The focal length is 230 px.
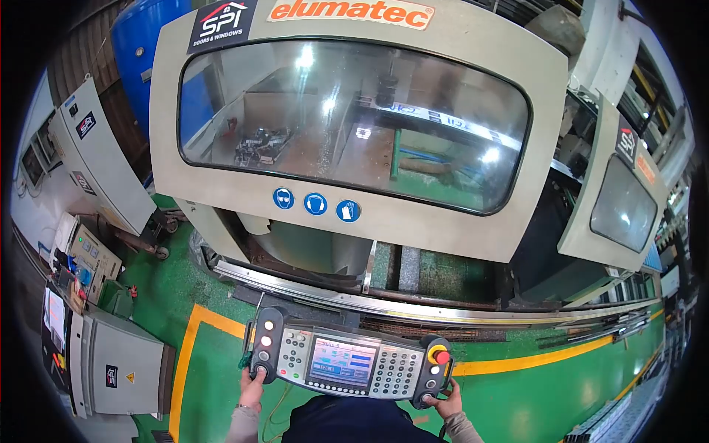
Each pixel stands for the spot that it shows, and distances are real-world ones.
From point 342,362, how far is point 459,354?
126.7 centimetres

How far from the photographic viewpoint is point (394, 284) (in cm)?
157.6

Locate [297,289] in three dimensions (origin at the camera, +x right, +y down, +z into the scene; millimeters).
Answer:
(-324, 338, 1103)

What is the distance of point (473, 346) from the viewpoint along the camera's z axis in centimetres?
134.2

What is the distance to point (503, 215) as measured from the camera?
0.40 m

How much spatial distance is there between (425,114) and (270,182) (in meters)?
0.57

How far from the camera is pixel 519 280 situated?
1.04m

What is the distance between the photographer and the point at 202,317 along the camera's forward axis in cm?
136.9

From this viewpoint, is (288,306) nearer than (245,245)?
No

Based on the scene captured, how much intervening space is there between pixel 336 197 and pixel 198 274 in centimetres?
183.7

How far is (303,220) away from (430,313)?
924 mm

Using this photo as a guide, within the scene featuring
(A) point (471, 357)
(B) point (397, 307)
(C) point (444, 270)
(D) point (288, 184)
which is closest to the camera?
(D) point (288, 184)

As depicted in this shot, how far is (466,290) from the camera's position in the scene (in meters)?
1.61

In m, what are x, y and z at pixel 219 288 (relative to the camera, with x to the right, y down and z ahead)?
(-1.130, 0.525, 1.520)

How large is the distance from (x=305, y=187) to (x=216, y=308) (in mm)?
1616

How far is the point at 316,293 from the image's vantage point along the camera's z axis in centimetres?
108.9

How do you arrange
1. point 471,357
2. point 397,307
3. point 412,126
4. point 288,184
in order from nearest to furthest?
point 288,184
point 412,126
point 397,307
point 471,357

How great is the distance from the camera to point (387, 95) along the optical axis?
0.68 metres

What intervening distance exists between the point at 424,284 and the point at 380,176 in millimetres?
1350

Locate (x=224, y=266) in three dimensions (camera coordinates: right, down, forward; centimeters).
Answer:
(-77.0, 24.4, 111.3)

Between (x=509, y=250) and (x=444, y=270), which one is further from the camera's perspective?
(x=444, y=270)

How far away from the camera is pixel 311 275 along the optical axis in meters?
1.04

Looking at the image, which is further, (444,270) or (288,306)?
(444,270)
